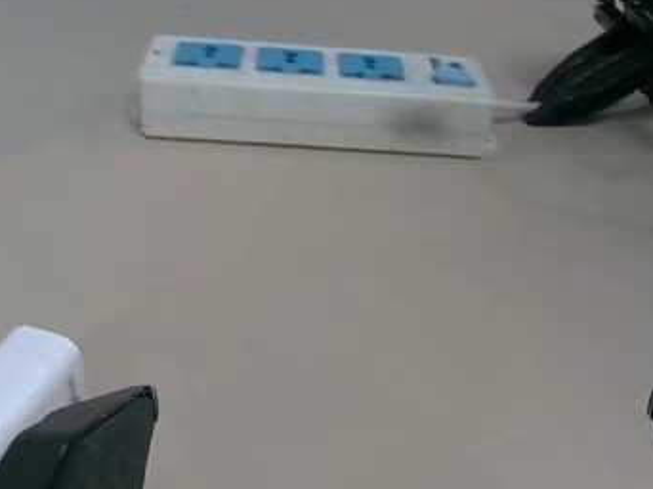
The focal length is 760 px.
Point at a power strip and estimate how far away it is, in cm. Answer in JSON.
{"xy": [207, 90], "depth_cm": 35.2}
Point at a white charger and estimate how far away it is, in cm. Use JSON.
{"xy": [29, 377], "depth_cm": 19.3}
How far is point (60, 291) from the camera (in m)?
0.27
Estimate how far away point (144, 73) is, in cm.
34.8
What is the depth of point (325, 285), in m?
0.29
